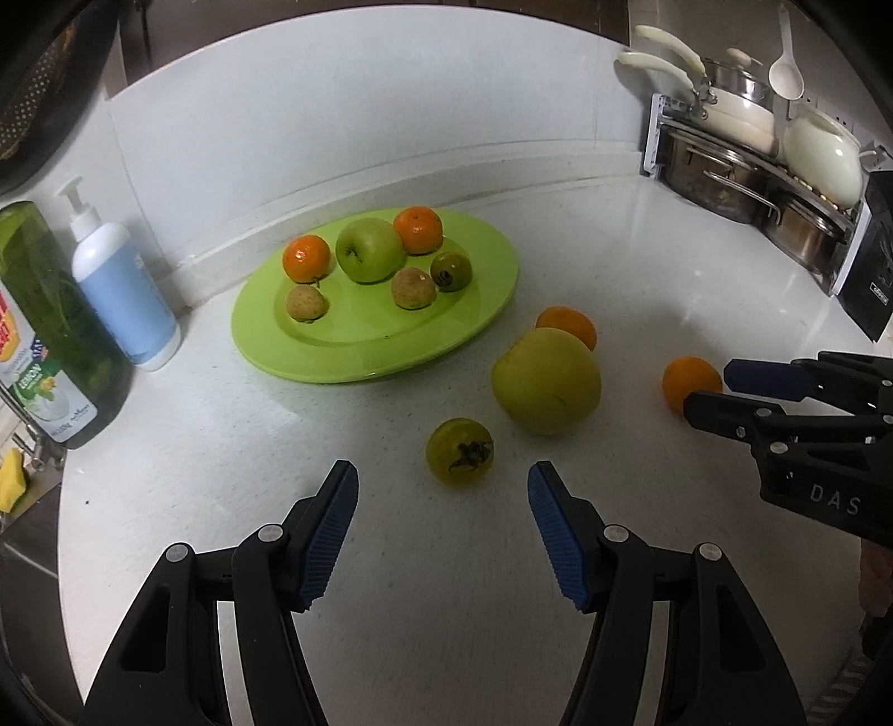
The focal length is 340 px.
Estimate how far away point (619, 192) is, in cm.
39.5
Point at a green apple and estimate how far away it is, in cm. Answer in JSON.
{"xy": [369, 250], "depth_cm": 22.6}
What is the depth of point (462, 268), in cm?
22.5
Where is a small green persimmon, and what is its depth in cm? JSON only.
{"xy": [459, 453], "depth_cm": 13.7}
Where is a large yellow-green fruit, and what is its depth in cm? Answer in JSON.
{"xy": [546, 381], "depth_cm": 13.7}
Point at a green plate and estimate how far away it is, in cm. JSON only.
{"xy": [358, 347], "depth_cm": 20.1}
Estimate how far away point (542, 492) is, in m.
0.102
